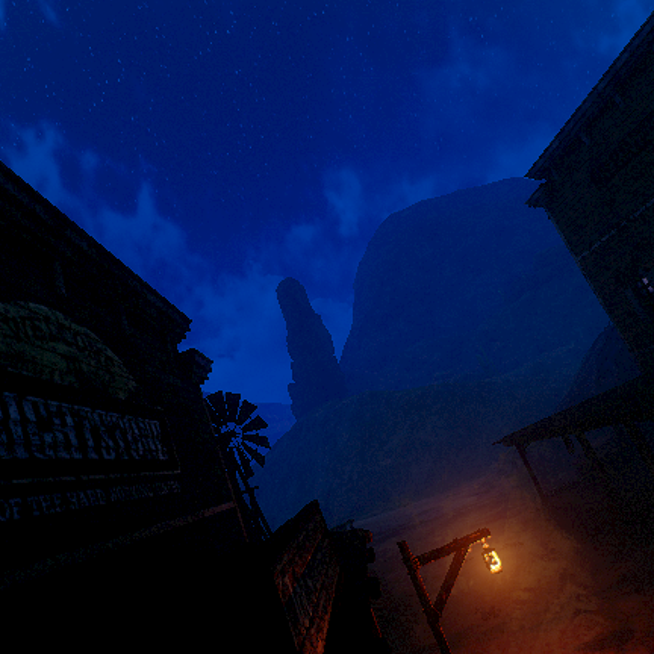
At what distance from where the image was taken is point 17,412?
4.13m

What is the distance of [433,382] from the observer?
81.2 meters

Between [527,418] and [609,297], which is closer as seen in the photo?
[609,297]

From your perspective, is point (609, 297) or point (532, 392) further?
point (532, 392)

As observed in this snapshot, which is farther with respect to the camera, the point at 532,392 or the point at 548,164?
the point at 532,392

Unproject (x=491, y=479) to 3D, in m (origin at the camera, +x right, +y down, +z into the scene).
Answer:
(12.41, 11.67, 37.74)

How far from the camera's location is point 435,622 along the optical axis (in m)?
8.27

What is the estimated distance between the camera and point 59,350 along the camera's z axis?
17.2 ft

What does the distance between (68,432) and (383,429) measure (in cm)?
5381

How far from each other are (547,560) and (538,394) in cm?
4241

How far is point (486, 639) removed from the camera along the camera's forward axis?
1201 cm

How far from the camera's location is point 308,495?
6198 centimetres

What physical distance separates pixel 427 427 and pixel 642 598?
4130 cm

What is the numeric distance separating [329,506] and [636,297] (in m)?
42.8

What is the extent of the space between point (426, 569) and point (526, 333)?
212 ft

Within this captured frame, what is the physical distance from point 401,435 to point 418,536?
26.2 metres

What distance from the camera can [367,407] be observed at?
63.2 m

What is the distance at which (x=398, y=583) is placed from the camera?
64.5 feet

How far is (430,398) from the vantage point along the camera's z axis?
2181 inches

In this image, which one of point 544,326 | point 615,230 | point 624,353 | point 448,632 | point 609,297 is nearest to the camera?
point 448,632

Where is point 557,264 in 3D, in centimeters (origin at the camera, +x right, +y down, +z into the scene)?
(3682, -992, 8057)

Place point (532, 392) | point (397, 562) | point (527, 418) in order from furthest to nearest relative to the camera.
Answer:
1. point (532, 392)
2. point (527, 418)
3. point (397, 562)

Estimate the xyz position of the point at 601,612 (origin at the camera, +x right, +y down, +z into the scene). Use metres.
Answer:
(6.18, 6.49, 11.36)
